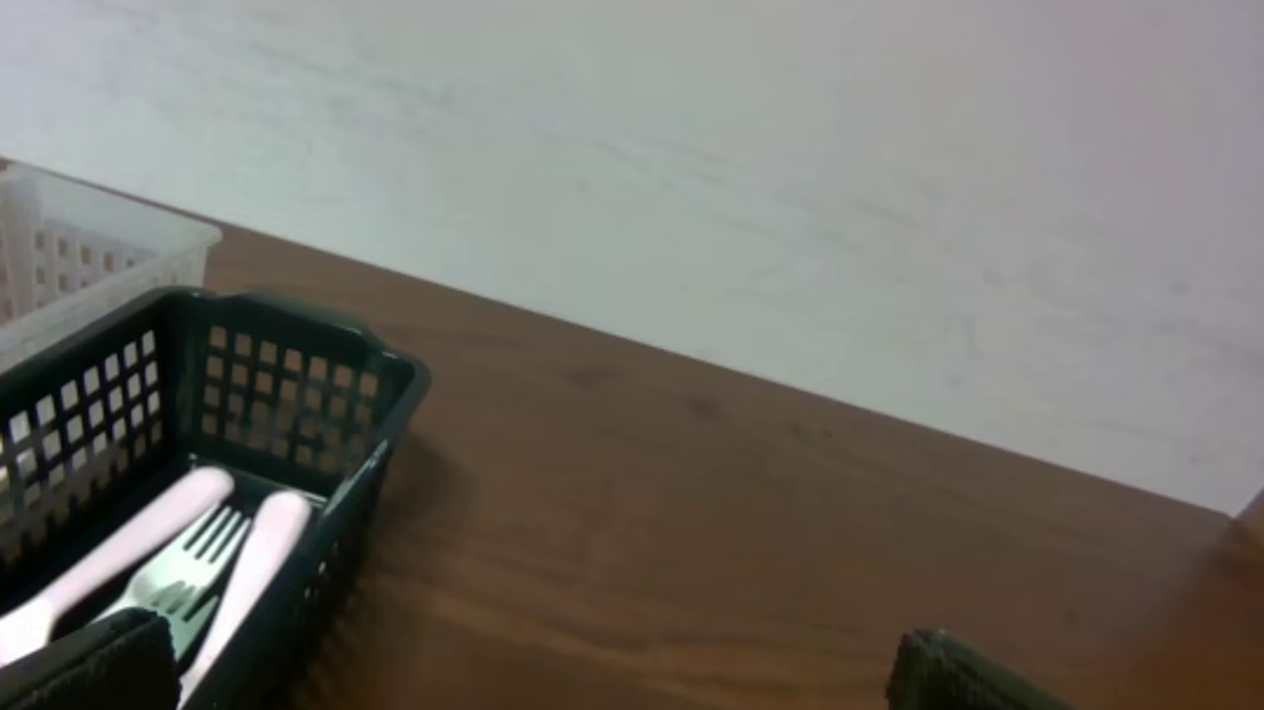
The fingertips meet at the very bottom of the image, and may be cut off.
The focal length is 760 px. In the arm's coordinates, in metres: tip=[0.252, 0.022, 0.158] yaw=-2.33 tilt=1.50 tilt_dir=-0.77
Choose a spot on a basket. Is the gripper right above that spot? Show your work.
Basket: at (242, 383)
Where the gripper would land: below the image
Offset right in the image ≈ -0.115 m
Offset up in the image ≈ 0.243 m
Image right, in the arm's axes = (cos(yaw), sin(yaw)) = (cos(-2.33), sin(-2.33)) = (-0.688, -0.725)
Image up, in the arm's axes = (-sin(yaw), cos(yaw)) = (0.725, -0.688)
Move = offset right · image right + offset up · image up = -0.115 · (-0.688, -0.725) + 0.243 · (0.725, -0.688) = (0.255, -0.084) m
Target = tip + move = (0.252, 0.022) + (0.255, -0.084) = (0.507, -0.062) m
Distance to move = √(0.255² + (-0.084)²) = 0.268 m
Lined up (within 0.02 m)? 0.268 ≥ 0.02, so no
